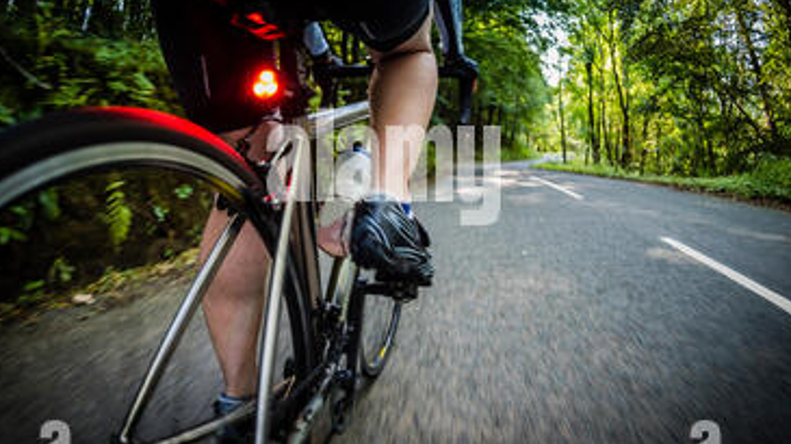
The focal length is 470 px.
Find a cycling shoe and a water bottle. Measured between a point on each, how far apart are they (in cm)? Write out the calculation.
Cycling shoe: at (391, 241), depth ≈ 76.1 cm
Water bottle: at (352, 174), depth ≈ 89.9 cm
Offset across the image ≈ 13.5 cm
Depth offset = 89.9 - 76.1 = 13.8 cm
Straight-line distance = √(offset across the image² + depth offset²) = √(13.5² + 13.8²) = 19.3 cm
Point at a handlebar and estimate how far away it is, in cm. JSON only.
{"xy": [369, 68], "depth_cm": 95.9}
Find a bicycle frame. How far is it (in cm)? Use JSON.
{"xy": [313, 293], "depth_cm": 80.4}
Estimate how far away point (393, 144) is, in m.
0.815
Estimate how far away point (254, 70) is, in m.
0.726
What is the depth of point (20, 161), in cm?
41.8
